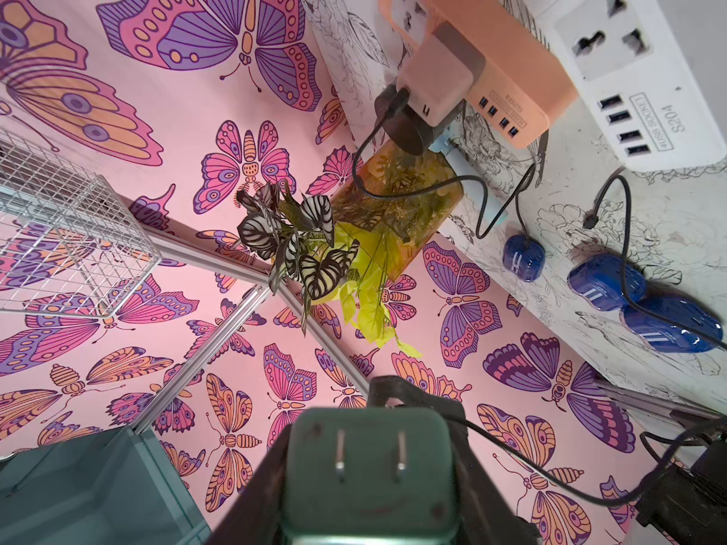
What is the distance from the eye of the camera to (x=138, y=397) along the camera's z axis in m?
0.83

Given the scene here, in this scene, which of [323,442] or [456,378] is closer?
[323,442]

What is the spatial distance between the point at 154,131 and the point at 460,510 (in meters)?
0.53

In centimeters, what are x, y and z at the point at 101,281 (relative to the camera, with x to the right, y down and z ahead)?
(-44.3, 1.4, 52.5)

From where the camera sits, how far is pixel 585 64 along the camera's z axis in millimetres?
155

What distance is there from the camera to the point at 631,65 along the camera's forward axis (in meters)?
0.14

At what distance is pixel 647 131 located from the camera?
155 millimetres

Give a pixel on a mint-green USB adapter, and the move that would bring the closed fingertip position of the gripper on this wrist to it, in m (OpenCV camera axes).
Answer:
(367, 471), offset (-0.001, -0.004, -0.020)

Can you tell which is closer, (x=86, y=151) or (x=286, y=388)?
(x=86, y=151)

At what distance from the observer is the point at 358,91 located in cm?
47.7

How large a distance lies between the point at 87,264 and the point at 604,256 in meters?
0.70

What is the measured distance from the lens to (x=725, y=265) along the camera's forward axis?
0.22 meters

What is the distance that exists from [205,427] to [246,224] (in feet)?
2.42

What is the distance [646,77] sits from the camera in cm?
13.8

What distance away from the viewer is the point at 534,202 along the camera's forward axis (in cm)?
34.0

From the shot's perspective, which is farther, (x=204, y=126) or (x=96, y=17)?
(x=204, y=126)

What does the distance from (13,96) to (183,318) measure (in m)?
0.52

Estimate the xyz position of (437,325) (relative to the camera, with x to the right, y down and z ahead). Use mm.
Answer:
(190, 127, 787)
